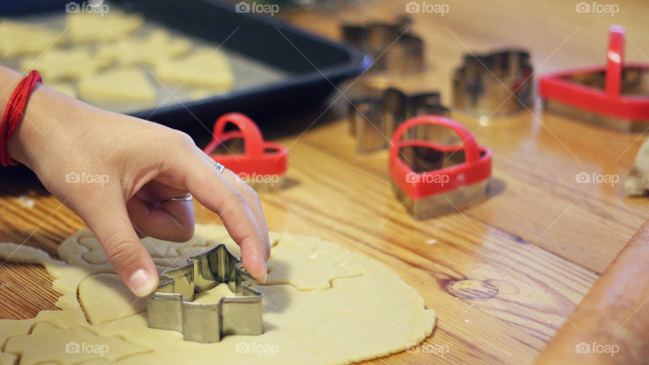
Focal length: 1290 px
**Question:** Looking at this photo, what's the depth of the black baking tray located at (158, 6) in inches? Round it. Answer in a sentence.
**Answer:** The estimated depth of the black baking tray located at (158, 6) from the camera is 43 inches.

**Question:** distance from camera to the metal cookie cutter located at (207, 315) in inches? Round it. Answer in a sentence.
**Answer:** The metal cookie cutter located at (207, 315) is at a depth of 26 inches.

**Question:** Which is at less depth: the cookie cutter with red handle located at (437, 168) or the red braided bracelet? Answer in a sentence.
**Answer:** In this photo, of the cookie cutter with red handle located at (437, 168) and the red braided bracelet, the one closer to the camera is the red braided bracelet.

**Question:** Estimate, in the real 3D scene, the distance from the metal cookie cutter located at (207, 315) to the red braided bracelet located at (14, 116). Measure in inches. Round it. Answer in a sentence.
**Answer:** The Euclidean distance from the metal cookie cutter located at (207, 315) to the red braided bracelet located at (14, 116) measures 6 inches.

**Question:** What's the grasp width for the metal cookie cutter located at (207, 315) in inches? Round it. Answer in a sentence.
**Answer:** The span of the metal cookie cutter located at (207, 315) from edge to edge is 2 inches.

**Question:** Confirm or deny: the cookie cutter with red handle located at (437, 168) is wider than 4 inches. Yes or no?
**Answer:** No.

